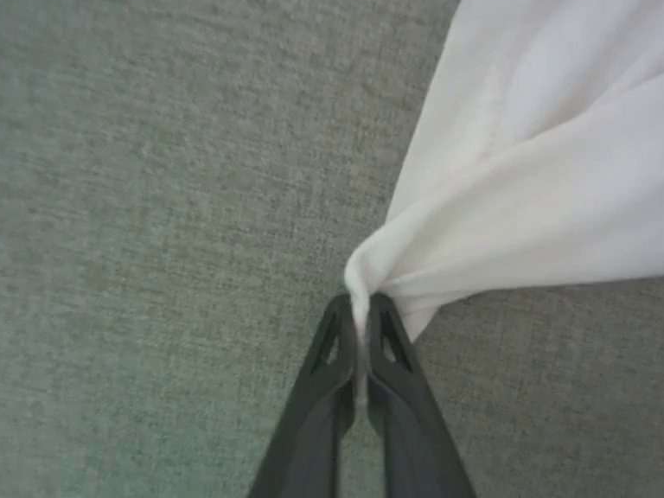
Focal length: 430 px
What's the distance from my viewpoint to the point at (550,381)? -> It's about 9.8 cm away.
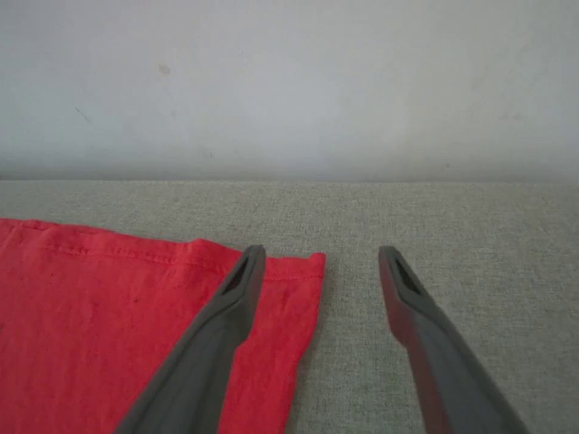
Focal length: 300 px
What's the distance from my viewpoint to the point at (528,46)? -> It's about 19.0 cm away.
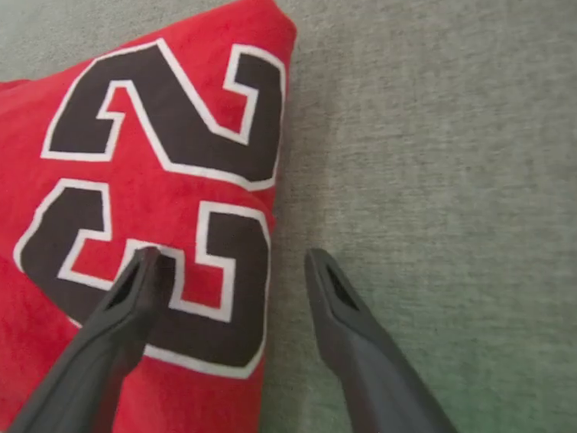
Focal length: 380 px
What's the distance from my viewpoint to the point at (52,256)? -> It's about 10.5 cm away.
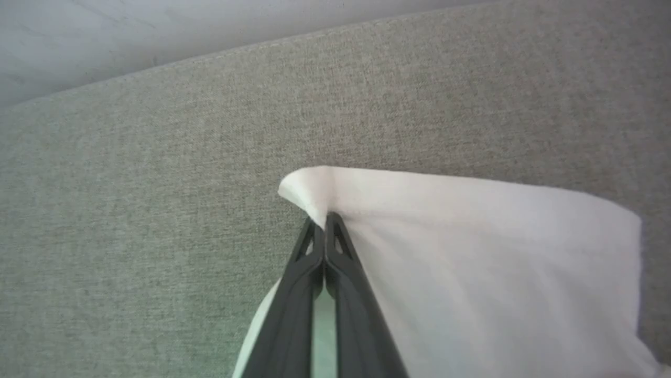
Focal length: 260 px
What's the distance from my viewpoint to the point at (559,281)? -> It's about 9.4 cm away.
